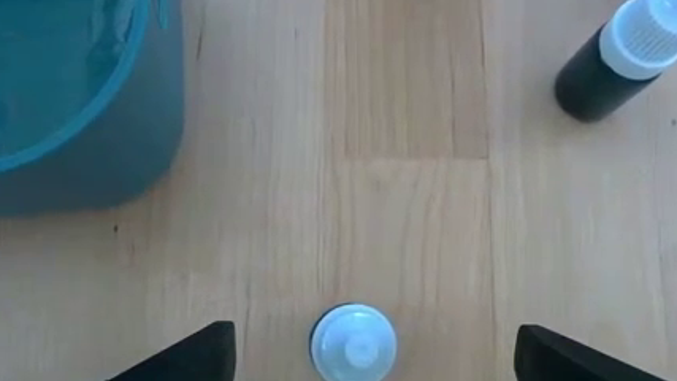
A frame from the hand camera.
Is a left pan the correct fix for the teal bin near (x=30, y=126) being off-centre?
yes
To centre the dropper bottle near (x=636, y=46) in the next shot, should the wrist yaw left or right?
right
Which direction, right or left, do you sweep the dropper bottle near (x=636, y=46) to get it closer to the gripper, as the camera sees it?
left
